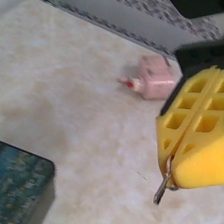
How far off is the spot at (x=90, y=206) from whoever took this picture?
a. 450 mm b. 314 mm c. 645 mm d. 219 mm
a
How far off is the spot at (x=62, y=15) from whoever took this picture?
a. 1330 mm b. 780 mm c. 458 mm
b
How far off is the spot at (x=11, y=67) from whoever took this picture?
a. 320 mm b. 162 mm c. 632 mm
c
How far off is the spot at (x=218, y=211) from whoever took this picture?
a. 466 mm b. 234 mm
a
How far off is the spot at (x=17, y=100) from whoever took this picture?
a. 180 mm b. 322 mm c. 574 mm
c
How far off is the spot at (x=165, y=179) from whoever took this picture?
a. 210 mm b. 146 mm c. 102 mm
b
